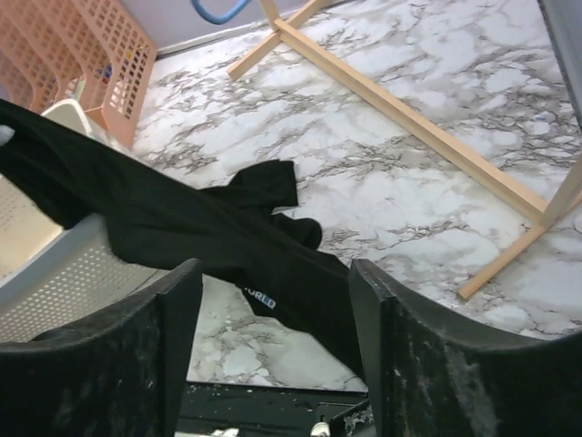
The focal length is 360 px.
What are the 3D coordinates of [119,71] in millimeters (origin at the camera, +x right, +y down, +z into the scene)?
(-377, -323, 771)

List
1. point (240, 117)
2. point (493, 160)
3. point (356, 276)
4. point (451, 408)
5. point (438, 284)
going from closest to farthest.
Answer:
1. point (451, 408)
2. point (356, 276)
3. point (438, 284)
4. point (493, 160)
5. point (240, 117)

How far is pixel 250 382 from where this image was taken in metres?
0.487

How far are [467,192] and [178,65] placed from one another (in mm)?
696

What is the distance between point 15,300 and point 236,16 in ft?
2.289

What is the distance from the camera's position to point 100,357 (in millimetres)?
68

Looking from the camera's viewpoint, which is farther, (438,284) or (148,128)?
(148,128)

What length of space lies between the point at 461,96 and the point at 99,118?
68.7 centimetres

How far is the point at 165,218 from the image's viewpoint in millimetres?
403

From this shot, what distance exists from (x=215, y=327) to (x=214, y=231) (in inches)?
7.68

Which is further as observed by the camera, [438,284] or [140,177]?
[438,284]

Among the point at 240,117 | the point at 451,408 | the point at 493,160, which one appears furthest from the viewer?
the point at 240,117

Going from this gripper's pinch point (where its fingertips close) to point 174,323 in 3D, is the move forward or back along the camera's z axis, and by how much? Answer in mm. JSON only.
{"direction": "back", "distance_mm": 39}

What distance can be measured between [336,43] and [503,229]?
18.05 inches

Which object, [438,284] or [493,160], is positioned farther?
[493,160]

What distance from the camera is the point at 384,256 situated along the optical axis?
1.610ft

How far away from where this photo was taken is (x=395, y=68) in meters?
0.609

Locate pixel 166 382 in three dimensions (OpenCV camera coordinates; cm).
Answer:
(-3.6, 4.7, 10.3)

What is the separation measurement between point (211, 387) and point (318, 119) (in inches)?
17.99

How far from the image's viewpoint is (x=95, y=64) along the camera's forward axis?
0.805 meters

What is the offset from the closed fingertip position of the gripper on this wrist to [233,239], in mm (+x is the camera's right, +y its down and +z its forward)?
(-62, 4, 265)

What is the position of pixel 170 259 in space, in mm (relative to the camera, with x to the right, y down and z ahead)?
(-138, 44, 404)

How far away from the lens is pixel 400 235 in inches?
19.44

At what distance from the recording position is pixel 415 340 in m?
0.076

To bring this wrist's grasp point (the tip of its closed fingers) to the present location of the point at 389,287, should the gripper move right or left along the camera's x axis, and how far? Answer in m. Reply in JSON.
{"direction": "right", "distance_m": 0.036}

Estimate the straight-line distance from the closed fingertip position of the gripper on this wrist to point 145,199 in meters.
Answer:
0.300

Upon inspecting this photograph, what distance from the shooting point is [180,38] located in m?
0.866
